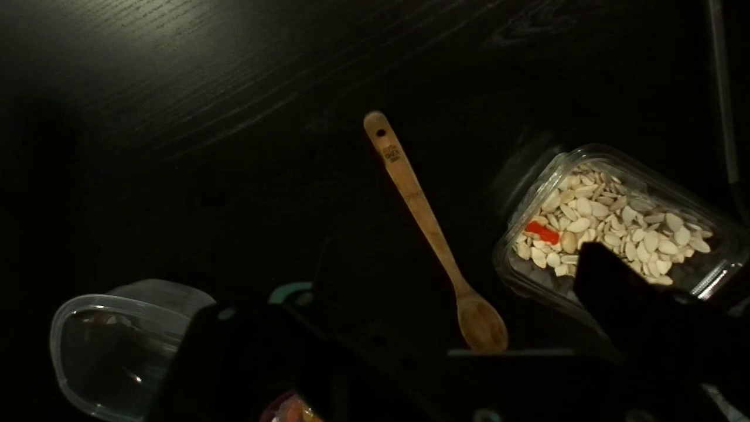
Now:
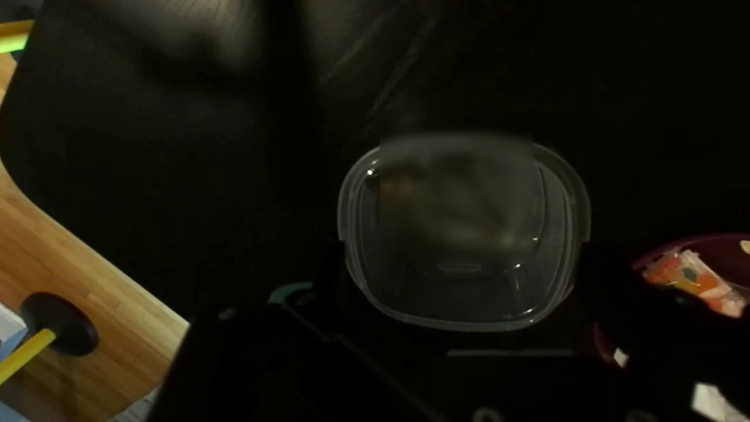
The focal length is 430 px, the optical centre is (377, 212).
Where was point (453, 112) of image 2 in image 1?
[174, 265]
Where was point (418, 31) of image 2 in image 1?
[154, 210]
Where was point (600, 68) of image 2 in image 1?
[270, 267]
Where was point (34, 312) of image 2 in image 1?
out of view
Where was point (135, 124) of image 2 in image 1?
out of view
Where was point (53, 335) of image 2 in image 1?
out of view
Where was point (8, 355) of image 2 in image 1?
out of view
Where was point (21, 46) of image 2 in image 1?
out of view
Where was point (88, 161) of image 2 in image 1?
out of view
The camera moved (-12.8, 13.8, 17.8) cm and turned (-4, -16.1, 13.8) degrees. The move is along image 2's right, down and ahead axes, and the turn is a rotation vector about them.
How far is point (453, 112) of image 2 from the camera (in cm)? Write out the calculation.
Same point in image 1: (174, 265)
Lens distortion: small
With the camera's turn undone = (174, 265) rotated by (4, 16.1, -13.8) degrees = (321, 261)
Parallax in y = 261 - 112 = 149 px
Pixels from centre = 261 - 212 = 49 px
Depth = (focal length * move down - pixels from centre * move ahead) / parallax = (430 * 13.8 - 49 * 17.8) / 149 = (5934 - 872.2) / 149 = 5061.8 / 149 = 34.0 cm
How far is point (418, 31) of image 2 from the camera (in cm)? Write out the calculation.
Same point in image 1: (154, 210)
Lens distortion: small
With the camera's turn undone = (154, 210) rotated by (4, 16.1, -13.8) degrees = (292, 216)
Parallax in y = 216 - 31 = 185 px
Pixels from centre = 216 - 212 = 4 px
Depth = (focal length * move down - pixels from centre * move ahead) / parallax = (430 * 13.8 - 4 * 17.8) / 185 = (5934 - 71.2) / 185 = 5862.8 / 185 = 31.7 cm
